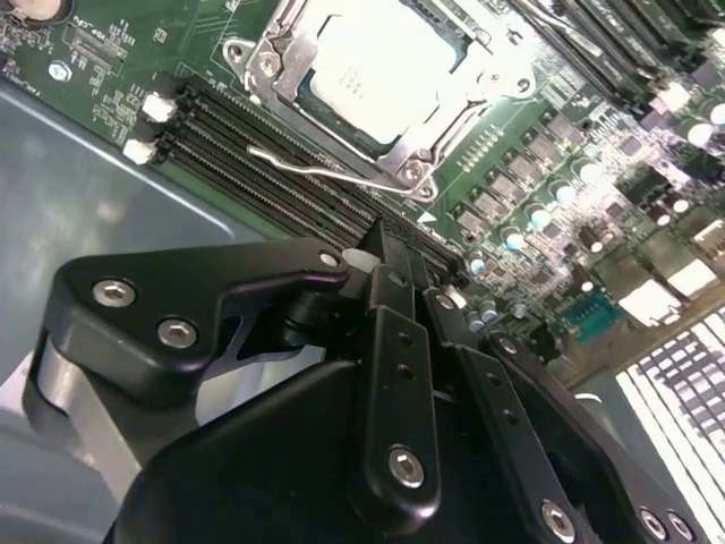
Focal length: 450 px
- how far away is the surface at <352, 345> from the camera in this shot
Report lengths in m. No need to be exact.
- 0.10 m
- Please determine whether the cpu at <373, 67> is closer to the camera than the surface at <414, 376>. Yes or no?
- no
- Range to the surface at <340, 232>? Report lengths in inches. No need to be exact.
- 8 in
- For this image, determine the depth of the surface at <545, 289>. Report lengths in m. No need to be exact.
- 0.23 m
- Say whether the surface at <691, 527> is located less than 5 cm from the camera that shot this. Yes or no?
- no
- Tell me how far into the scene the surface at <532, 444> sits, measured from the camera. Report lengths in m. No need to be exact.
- 0.08 m
